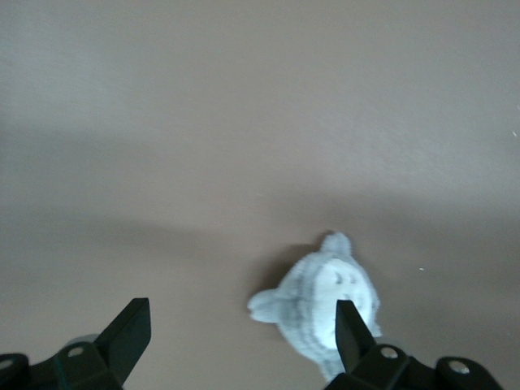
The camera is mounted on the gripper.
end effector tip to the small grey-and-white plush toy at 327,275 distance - 104 mm.
